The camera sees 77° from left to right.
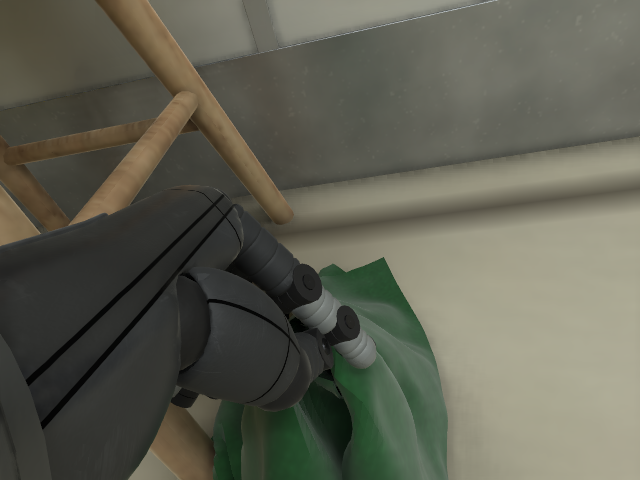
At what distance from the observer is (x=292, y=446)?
14.2 centimetres

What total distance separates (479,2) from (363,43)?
0.387ft

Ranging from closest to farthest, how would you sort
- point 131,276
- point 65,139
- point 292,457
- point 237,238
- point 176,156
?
1. point 131,276
2. point 237,238
3. point 292,457
4. point 65,139
5. point 176,156

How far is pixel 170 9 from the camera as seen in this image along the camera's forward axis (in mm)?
421

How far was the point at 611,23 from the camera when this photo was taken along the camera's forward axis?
0.399 m

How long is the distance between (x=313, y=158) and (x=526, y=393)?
1.165 feet

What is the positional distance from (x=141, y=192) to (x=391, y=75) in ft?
1.242

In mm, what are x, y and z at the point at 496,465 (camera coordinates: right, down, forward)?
(113, 145, 260)

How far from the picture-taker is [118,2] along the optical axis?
30.3cm

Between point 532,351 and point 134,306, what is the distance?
12.71 inches

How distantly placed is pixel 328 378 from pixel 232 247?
71 millimetres

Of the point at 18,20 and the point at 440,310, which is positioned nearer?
the point at 440,310

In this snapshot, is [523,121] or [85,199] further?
[85,199]

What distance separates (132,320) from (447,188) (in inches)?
18.31

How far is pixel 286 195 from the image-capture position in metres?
0.550

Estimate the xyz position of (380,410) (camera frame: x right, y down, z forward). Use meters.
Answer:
(0.023, 0.064, 0.152)

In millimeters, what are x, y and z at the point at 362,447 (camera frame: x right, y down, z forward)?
(15, 74, 144)

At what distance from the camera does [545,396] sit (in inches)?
11.19

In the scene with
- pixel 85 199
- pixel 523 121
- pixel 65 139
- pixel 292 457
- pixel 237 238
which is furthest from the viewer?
pixel 85 199

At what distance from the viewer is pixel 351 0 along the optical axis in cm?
40.5

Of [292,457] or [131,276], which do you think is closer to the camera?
[131,276]

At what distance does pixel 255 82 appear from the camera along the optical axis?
0.463 meters

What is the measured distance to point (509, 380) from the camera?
298mm
